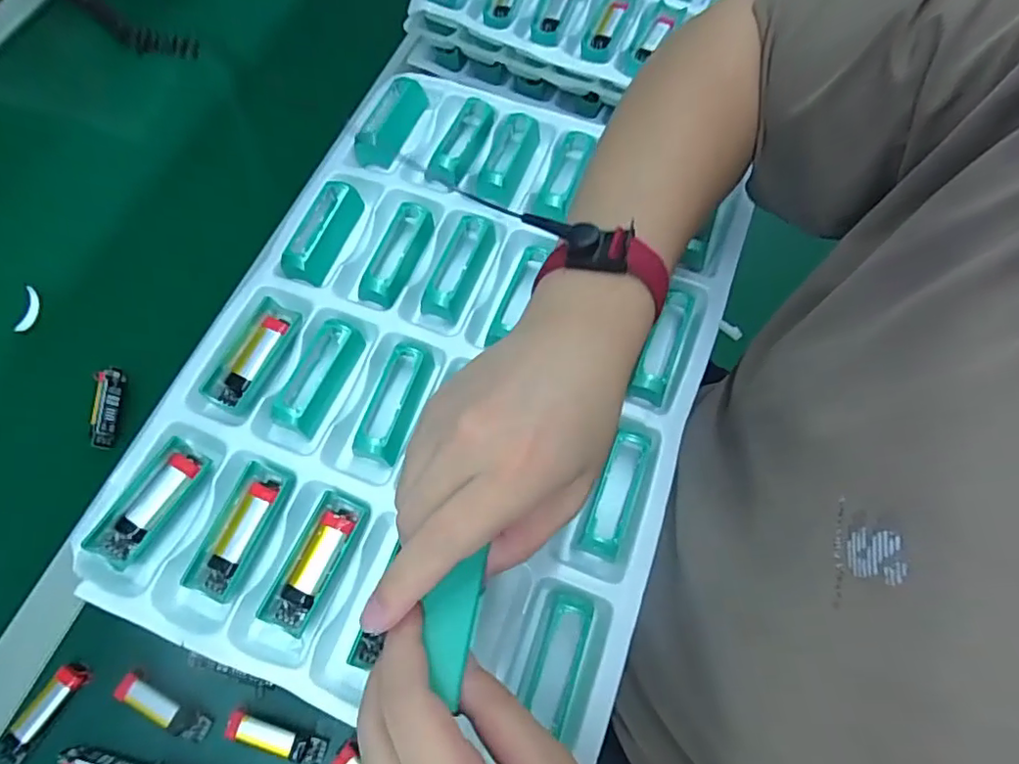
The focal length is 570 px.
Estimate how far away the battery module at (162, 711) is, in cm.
38.5
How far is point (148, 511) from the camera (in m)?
0.336
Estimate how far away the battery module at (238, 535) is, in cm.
33.7
